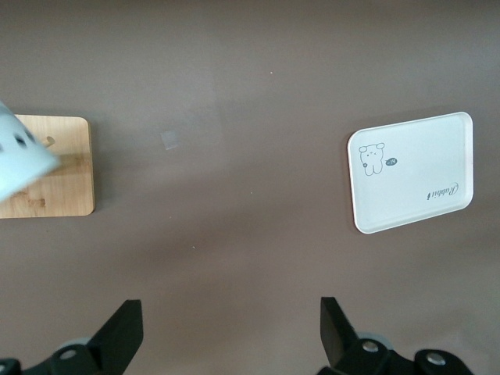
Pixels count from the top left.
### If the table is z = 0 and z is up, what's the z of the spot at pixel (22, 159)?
Its height is 26.6 cm.

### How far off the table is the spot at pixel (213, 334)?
Its height is 0.0 cm.

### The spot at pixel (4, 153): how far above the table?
Its height is 27.4 cm.

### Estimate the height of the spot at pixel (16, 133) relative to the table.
It's 25.7 cm up.

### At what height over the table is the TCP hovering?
The tips are 39.7 cm up.

